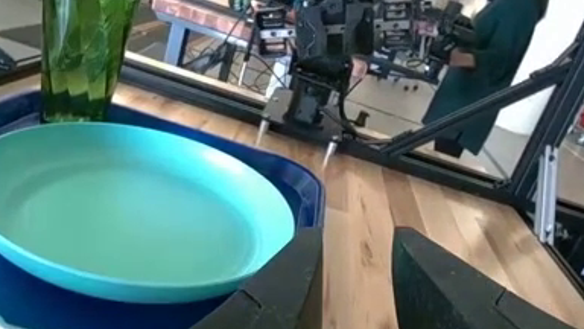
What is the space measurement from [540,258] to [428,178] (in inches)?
8.37

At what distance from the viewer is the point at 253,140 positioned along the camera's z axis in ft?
2.31

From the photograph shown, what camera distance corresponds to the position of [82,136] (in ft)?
1.57

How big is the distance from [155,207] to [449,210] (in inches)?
16.43

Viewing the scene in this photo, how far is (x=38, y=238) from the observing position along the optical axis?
35.8 centimetres

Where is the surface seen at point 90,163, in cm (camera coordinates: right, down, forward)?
(-19.0, -0.1, 47.5)

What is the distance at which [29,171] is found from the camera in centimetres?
41.3

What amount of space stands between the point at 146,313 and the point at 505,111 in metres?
0.66

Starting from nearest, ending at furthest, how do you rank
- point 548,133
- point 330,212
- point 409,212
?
point 330,212 < point 409,212 < point 548,133

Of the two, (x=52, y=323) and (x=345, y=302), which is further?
(x=345, y=302)

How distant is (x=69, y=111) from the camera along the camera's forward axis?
52.6 cm

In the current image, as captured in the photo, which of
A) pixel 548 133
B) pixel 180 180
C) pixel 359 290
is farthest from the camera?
pixel 548 133

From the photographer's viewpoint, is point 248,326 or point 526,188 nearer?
point 248,326

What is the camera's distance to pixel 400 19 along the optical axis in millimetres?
575

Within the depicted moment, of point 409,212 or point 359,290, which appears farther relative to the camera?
point 409,212

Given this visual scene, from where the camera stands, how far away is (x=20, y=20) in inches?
157.90

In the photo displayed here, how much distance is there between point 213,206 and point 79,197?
0.12 meters

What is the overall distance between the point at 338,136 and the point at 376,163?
7.9 cm

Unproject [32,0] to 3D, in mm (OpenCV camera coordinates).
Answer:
(-2396, -1515, 4664)

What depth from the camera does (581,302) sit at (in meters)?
0.54

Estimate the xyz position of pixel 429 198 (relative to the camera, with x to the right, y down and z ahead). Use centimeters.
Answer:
(20.0, 5.0, 70.5)

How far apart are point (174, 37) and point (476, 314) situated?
1.84 m

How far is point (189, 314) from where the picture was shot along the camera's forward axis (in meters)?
0.34
